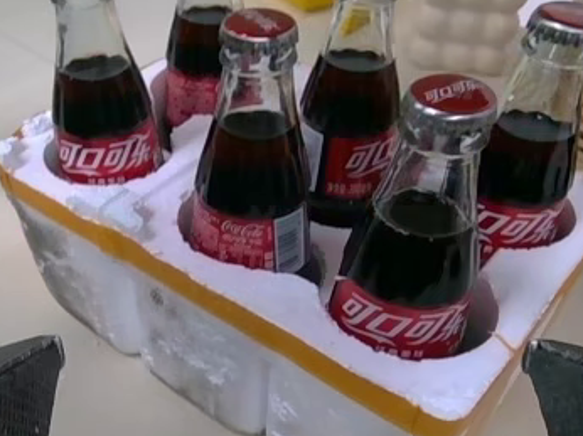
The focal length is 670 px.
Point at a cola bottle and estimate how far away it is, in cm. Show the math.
Location: (400, 297)
Edges: (385, 350), (475, 82)
Size in the image = sqrt((475 - 385)**2 + (350 - 82)**2) = 283 px
Real size ~ 9.1 cm
Distance from the camera = focal length * real size / size in the image = 670 * 9.1 / 283 = 21.5 cm
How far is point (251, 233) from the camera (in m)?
0.257
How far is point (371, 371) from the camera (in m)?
0.221
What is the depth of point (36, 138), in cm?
32.8
